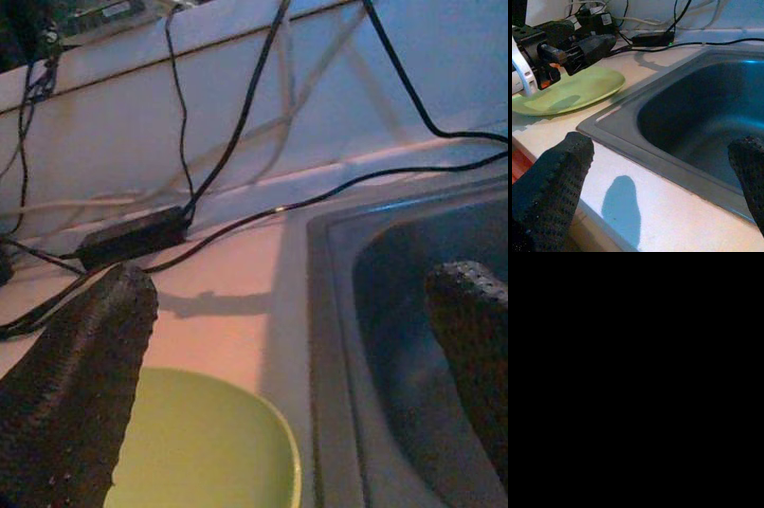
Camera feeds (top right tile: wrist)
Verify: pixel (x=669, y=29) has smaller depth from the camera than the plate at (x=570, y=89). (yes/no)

No

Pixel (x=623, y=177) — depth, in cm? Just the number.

22.2

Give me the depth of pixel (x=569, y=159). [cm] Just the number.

7.7

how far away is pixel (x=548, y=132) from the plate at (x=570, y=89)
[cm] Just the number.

16.3

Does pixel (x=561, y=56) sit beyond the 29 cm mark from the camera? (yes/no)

No

